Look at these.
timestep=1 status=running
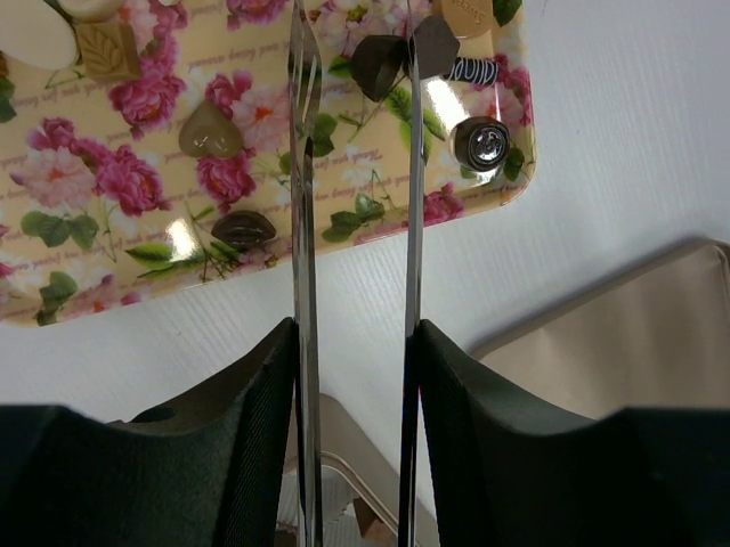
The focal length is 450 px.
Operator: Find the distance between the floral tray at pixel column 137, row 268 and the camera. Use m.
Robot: It's roughly 0.240 m from the lens.
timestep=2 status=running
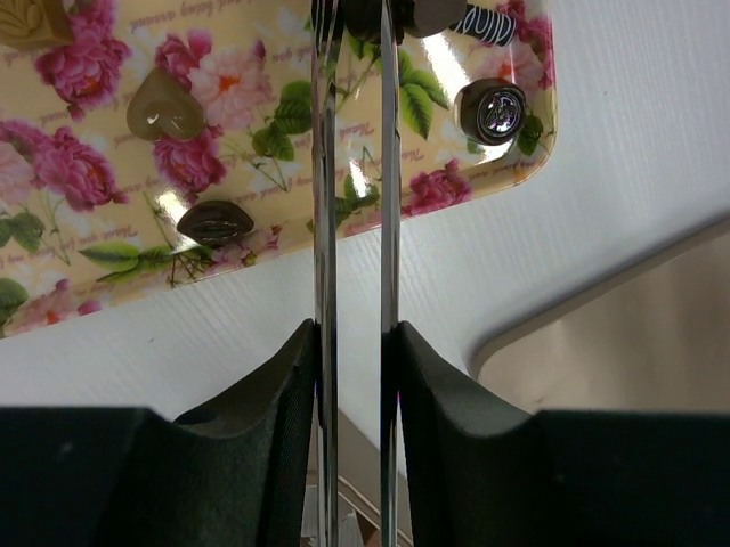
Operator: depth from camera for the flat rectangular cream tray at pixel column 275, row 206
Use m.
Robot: It's roughly 0.205 m from the lens.
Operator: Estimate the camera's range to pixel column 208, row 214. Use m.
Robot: It's roughly 0.195 m from the lens.
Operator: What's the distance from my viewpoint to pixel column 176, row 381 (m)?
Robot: Pixel column 176, row 381 sits about 0.240 m away.
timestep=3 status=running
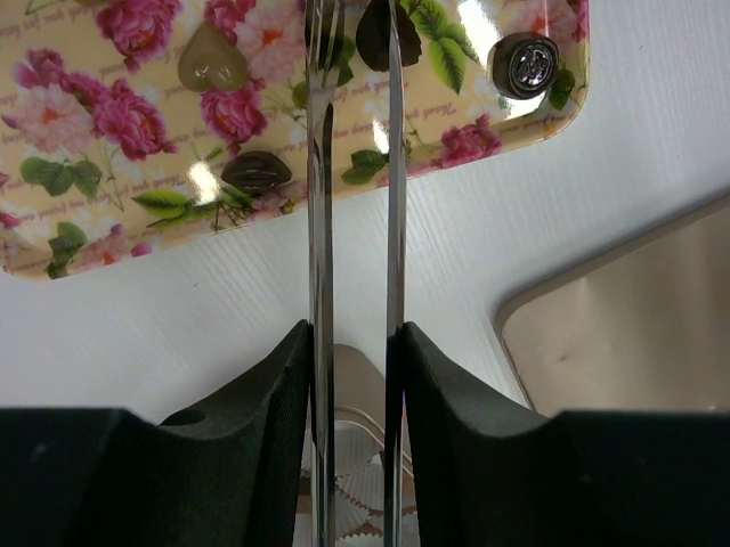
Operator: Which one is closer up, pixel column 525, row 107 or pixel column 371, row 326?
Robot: Pixel column 525, row 107 is in front.
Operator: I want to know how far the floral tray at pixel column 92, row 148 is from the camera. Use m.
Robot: 0.207 m from the camera.
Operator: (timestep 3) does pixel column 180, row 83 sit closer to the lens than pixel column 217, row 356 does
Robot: Yes
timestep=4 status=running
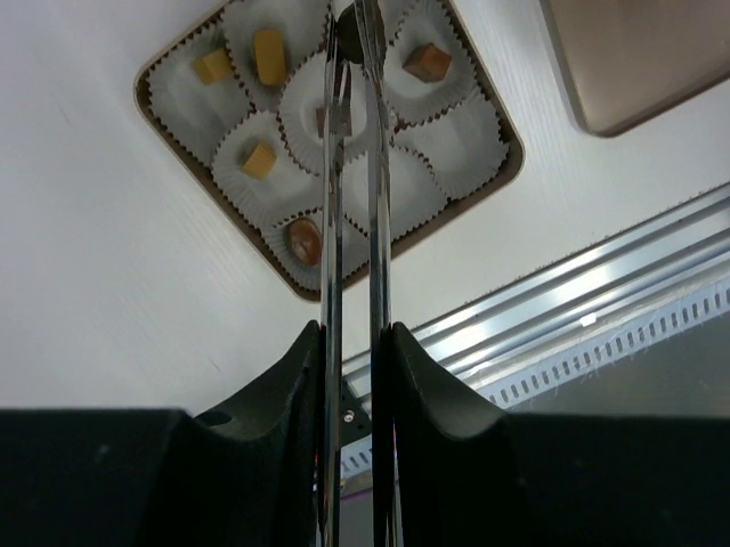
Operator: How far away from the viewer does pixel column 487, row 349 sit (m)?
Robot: That's 0.419 m.
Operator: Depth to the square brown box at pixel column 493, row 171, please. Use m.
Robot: 0.320 m, roughly.
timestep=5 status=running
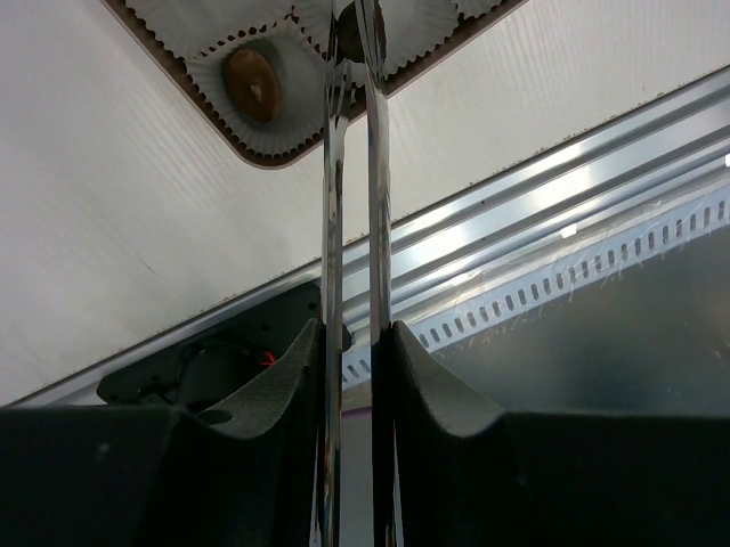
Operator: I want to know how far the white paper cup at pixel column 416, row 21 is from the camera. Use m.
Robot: Looks like 0.225 m.
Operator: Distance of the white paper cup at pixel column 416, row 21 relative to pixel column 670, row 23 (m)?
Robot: I'd say 0.161 m.
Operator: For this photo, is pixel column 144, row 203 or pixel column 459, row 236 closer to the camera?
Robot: Looks like pixel column 144, row 203.
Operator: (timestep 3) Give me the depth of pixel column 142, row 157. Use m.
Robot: That's 0.211 m.
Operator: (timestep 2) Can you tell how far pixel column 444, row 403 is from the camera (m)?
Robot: Roughly 0.079 m from the viewpoint.
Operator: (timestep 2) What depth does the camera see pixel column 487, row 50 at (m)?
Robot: I'd say 0.190 m.
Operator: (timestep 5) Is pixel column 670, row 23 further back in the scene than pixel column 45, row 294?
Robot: No
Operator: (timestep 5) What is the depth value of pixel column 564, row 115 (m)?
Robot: Roughly 0.287 m.
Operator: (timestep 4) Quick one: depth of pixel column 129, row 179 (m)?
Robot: I'd say 0.324 m.
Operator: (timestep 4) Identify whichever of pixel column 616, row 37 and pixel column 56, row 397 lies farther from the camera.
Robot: Pixel column 56, row 397 is deeper.
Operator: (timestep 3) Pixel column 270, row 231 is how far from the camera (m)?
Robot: I'd say 0.235 m.
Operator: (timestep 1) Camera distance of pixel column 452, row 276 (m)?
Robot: About 0.265 m.
